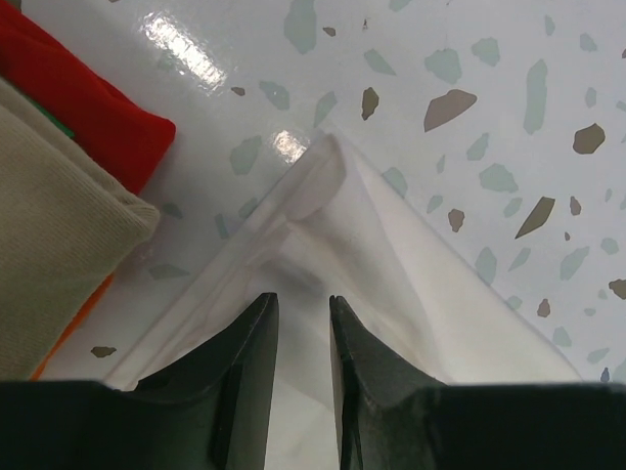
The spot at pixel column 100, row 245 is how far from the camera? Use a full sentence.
From the viewpoint of this photo, the spot at pixel column 100, row 245 is 85 mm away.

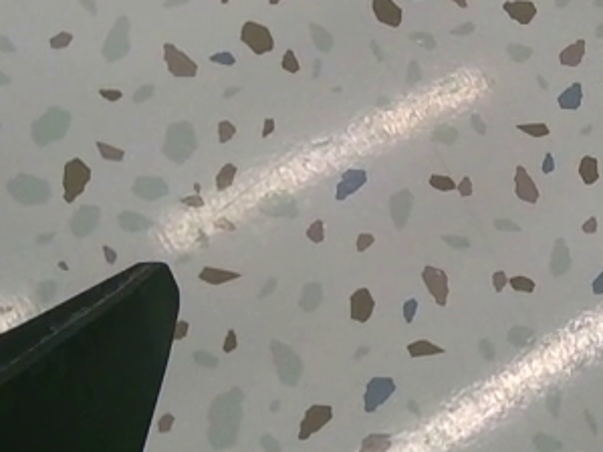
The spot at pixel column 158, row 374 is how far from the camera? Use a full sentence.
From the viewpoint of this photo, the spot at pixel column 158, row 374 is 148 mm away.

